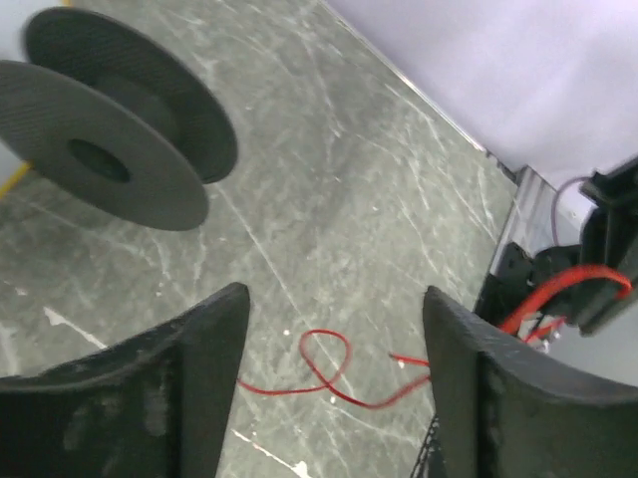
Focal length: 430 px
1. Is the black perforated plastic spool at (46, 114) on the gripper's right or left side?
left
2. Along the gripper's forward direction, how far do the fingertips have left to the black perforated plastic spool at (46, 114)?
0.195m
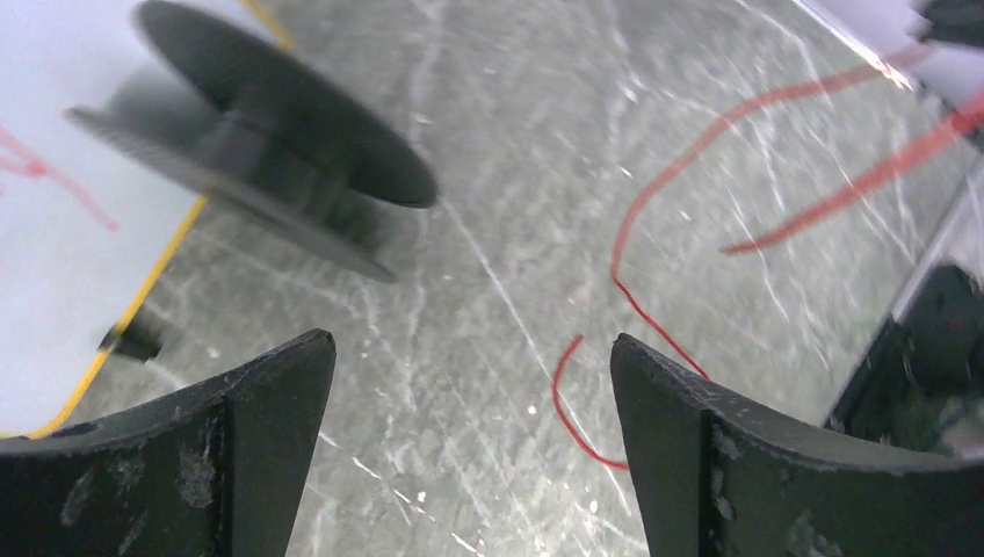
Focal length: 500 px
3. Is the whiteboard at (93, 214) on the gripper's right or left side?
left
4. Along the gripper's forward direction, how far do the fingertips have left to the whiteboard at (93, 214)?
0.155m
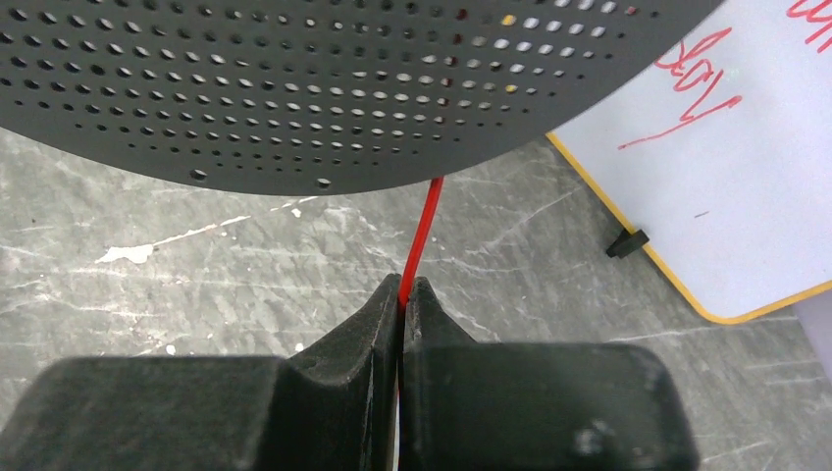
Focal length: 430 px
5. Is the whiteboard at (701, 151) on the gripper's right or left side?
right
6. Along the gripper's forward direction, how far do the fingertips have left to the whiteboard at (701, 151)?
0.197m
